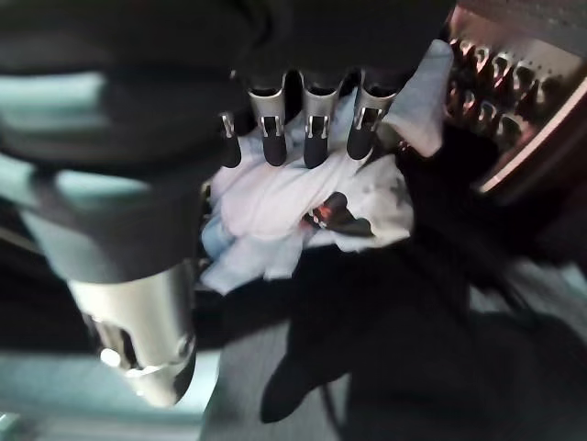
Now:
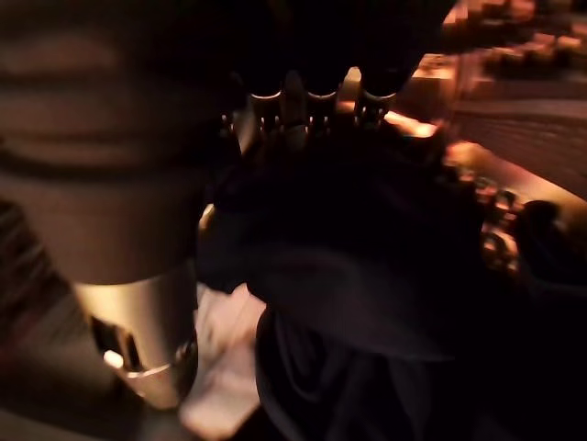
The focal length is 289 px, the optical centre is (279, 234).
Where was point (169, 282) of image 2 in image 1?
on the gripper
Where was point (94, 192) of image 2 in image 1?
on the gripper
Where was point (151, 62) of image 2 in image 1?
on the gripper
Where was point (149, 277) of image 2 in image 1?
on the gripper
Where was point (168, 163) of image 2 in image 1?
on the gripper
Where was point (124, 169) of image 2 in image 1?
on the gripper
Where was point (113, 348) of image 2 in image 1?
on the gripper
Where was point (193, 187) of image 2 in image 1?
on the gripper
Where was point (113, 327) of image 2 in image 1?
on the gripper
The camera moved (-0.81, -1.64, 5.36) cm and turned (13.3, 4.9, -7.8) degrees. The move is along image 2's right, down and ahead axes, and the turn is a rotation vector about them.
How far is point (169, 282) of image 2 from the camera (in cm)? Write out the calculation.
Match in image 1: it moves with the camera, so can't triangulate
Depth ≈ 7.0 cm
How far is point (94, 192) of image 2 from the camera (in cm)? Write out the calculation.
Match in image 1: it moves with the camera, so can't triangulate
Depth ≈ 5.1 cm
